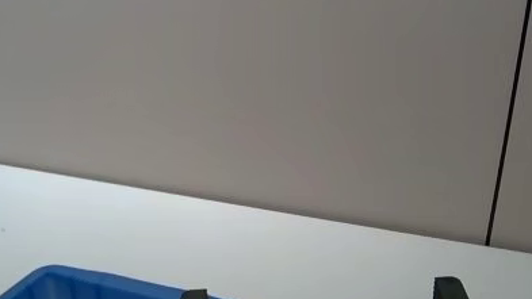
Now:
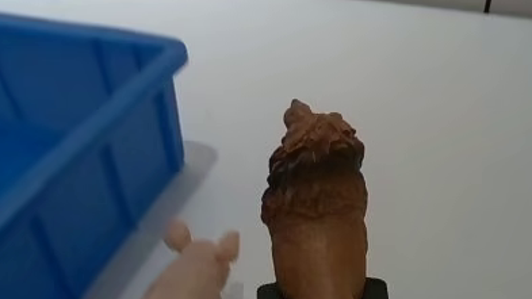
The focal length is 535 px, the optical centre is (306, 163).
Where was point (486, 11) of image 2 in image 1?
[487, 242]
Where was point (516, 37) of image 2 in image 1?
[513, 271]
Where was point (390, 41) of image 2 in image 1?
[409, 274]
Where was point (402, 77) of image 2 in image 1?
out of view
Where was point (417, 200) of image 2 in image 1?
out of view
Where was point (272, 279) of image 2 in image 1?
out of view
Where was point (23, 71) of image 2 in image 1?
out of view
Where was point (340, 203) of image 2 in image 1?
out of view
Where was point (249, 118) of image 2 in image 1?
out of view
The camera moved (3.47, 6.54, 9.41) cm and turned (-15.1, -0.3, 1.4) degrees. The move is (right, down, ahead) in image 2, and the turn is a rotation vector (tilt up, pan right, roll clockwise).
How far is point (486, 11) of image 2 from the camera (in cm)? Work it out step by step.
Same point in image 1: (487, 242)
Lens distortion: small
With the camera's turn undone = (487, 242) rotated by (15.1, 0.3, -1.4) degrees = (490, 96)
Disparity in y = 96 − 11 = 85 px
Pixels from centre = 96 − 163 = -67 px
Depth = (focal length × move down − pixels from centre × move ahead) ÷ disparity = (535 × 6.54 − (-67) × 9.41) ÷ 85 = (3498.9 − (-630.47)) ÷ 85 = 4129.37 ÷ 85 = 48.6 cm
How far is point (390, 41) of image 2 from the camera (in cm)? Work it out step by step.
Same point in image 1: (409, 274)
Lens distortion: small
With the camera's turn undone = (409, 274) rotated by (15.1, 0.3, -1.4) degrees = (411, 129)
Disparity in y = 129 − 41 = 88 px
Pixels from centre = 129 − 163 = -34 px
Depth = (focal length × move down − pixels from centre × move ahead) ÷ disparity = (535 × 6.54 − (-34) × 9.41) ÷ 88 = (3498.9 − (-319.94)) ÷ 88 = 3818.84 ÷ 88 = 43.4 cm
